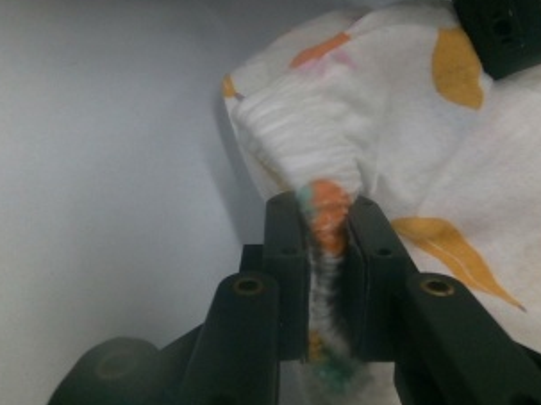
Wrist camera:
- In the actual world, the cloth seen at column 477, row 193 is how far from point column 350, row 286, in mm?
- 57 mm.
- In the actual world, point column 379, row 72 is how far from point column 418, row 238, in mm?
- 52 mm.
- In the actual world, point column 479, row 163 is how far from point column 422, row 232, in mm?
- 30 mm.
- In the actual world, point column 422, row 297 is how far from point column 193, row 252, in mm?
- 71 mm.
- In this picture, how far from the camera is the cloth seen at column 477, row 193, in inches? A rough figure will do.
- 4 in.
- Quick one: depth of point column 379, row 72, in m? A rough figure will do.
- 0.12 m.
